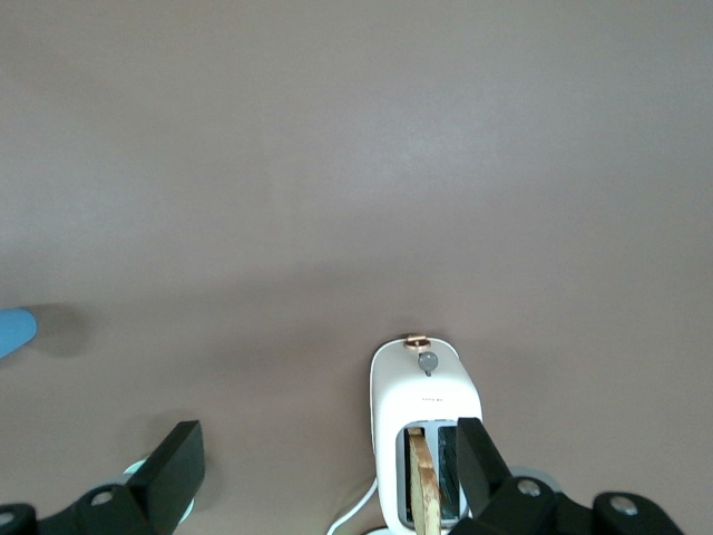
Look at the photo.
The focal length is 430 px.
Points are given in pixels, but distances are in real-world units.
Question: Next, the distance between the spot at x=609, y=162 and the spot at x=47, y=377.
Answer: ~929mm.

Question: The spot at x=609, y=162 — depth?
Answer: ~620mm.

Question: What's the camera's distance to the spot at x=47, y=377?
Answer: ~687mm.

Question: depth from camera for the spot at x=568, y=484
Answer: ~705mm.

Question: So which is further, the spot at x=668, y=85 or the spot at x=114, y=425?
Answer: The spot at x=114, y=425.

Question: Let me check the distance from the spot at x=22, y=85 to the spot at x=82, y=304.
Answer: ~328mm.

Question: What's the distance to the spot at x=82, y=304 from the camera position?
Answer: ~666mm.

